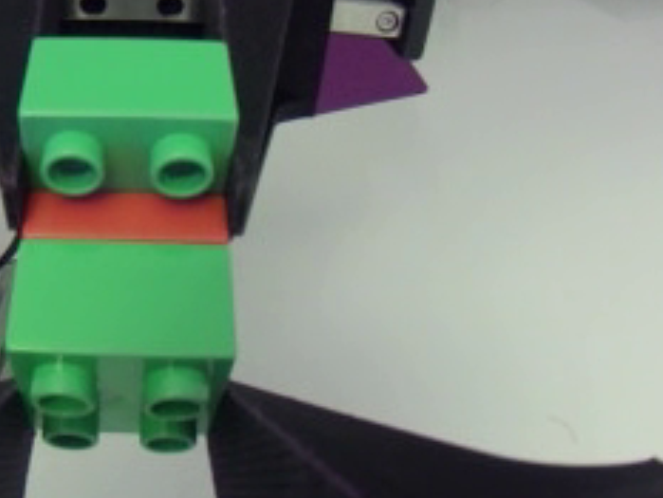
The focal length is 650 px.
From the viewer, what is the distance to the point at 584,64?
0.614m

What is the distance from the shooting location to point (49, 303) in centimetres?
9.3

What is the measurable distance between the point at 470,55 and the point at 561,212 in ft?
0.989

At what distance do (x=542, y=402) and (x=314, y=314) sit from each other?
14.8 centimetres

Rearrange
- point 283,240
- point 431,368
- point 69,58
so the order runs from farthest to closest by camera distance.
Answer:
point 283,240
point 431,368
point 69,58

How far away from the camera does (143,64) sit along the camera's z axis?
0.338 feet

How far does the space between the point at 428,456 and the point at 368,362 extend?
0.294 metres

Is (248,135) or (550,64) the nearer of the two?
(248,135)

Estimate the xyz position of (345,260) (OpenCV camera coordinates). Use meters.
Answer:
(0.010, 0.007, 0.430)

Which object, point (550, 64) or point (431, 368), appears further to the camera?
point (550, 64)

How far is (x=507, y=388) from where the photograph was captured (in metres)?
0.324

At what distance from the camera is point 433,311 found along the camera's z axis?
37.8 centimetres

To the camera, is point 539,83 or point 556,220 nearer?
point 556,220

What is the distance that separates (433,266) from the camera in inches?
16.16

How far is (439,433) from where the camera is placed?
0.308 meters

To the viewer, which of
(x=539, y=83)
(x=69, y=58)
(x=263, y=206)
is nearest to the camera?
(x=69, y=58)

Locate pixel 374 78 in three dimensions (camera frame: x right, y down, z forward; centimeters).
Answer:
(5.0, -17.4, 66.1)

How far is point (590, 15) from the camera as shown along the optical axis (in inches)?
28.29

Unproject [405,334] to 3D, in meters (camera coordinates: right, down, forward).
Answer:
(0.043, 0.048, 0.366)

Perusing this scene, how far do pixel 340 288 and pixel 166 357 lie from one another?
31.4cm

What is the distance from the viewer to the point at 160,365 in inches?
3.77

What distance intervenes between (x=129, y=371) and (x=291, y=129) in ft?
1.696

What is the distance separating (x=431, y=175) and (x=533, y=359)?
19.7cm
